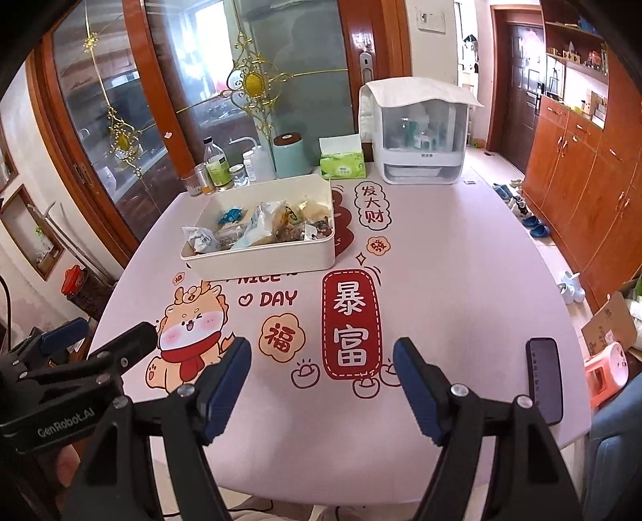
Of point (226, 448) and point (366, 216), the one with the larger depth is point (366, 216).
The camera sees point (143, 144) at a depth of 0.711 metres.
Point (338, 407) lies at a distance from point (366, 216) of about 0.424 metres.
Seen from the camera, point (275, 174) lies at a depth of 0.746 metres.
Taking depth into account, point (275, 174) and point (226, 448) are 0.751 metres apart.
Point (531, 255) lies at roughly 0.418 metres from the camera.
The estimated depth of point (328, 473) from the camera is 0.250 metres.
